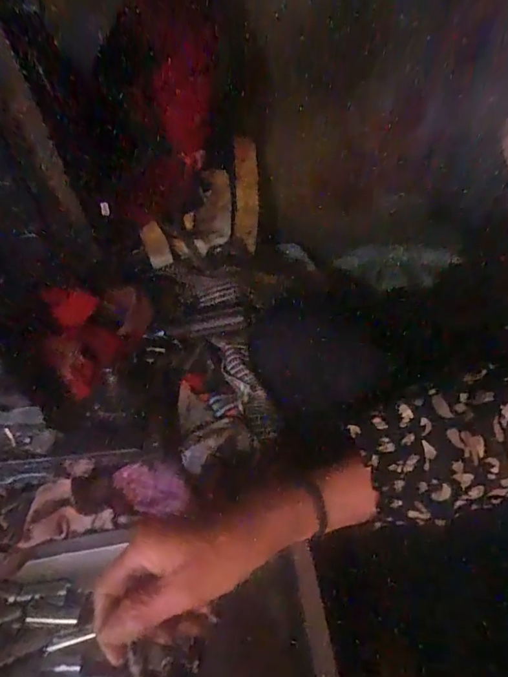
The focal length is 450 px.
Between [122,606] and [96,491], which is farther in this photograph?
[96,491]

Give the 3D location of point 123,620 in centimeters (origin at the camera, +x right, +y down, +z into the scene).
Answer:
(-7.6, 16.3, 25.8)

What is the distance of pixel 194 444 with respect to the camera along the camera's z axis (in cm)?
37.7

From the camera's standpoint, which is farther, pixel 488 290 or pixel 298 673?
pixel 488 290

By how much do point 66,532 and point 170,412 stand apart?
12.7cm

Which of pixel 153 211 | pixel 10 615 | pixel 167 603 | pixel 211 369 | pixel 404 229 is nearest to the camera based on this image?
pixel 167 603

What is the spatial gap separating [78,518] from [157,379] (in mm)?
135

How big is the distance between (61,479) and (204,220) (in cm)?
31.4

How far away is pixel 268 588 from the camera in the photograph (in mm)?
302

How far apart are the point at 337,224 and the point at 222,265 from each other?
0.22m

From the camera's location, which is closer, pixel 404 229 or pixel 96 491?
pixel 96 491

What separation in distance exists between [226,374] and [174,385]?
0.176 feet

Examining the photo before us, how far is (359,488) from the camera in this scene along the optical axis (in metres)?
0.30

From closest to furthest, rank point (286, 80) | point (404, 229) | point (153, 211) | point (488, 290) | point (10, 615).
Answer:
point (286, 80) → point (10, 615) → point (153, 211) → point (488, 290) → point (404, 229)

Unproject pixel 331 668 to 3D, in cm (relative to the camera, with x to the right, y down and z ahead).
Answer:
(4.8, 20.6, 27.8)

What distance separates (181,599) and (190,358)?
222mm

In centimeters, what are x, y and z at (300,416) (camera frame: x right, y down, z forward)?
(4.0, 6.7, 37.8)

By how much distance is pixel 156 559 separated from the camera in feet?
0.87

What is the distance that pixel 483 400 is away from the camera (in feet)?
1.10

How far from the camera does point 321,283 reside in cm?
74.4

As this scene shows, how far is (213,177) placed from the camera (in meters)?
0.55

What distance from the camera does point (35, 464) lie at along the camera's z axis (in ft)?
1.15

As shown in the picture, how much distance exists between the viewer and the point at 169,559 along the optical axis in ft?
0.87
